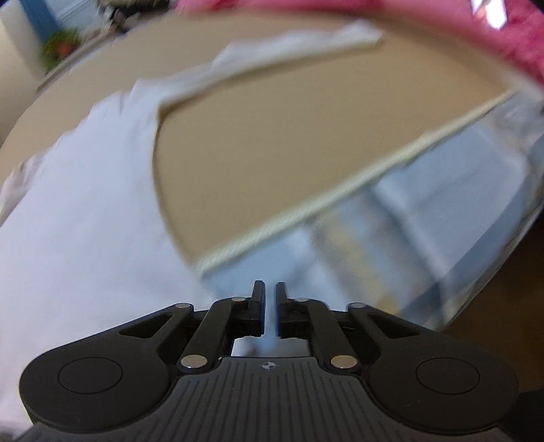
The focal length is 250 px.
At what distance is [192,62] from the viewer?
0.427 meters

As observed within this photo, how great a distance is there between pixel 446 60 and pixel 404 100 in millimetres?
258

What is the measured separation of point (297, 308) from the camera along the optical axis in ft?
0.324

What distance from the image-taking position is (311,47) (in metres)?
0.372

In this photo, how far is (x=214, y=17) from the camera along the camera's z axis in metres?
0.654

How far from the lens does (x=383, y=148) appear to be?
9.26 inches

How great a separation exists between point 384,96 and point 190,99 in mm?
285

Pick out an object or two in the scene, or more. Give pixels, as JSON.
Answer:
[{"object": "potted plant", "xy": [59, 47]}]

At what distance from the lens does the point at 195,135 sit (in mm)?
292

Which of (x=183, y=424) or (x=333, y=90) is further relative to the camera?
(x=333, y=90)

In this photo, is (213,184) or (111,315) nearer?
(111,315)

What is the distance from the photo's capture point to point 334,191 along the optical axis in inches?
8.46

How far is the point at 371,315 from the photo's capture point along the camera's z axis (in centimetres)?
8.4

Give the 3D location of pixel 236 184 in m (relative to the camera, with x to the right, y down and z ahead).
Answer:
(-0.034, -0.043, 0.241)

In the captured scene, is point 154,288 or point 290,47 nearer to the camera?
point 154,288

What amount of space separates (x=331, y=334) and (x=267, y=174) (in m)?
0.189

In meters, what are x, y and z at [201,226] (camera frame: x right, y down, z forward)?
(-0.063, -0.002, 0.224)

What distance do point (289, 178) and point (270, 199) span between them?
0.093 feet
